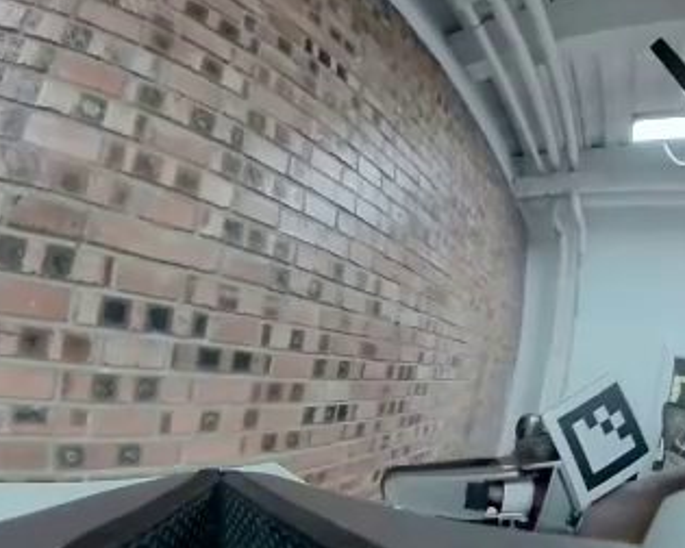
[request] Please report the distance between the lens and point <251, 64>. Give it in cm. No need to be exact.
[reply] The depth is 63 cm.
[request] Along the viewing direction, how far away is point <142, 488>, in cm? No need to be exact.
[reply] Point <142, 488> sits about 7 cm away.
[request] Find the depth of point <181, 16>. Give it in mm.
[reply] Around 503 mm.
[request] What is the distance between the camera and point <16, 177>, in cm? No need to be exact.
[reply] Its depth is about 29 cm.
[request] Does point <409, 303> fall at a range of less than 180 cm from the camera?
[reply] Yes.
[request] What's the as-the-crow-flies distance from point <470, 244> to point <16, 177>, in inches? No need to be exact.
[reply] Estimated: 69 in.
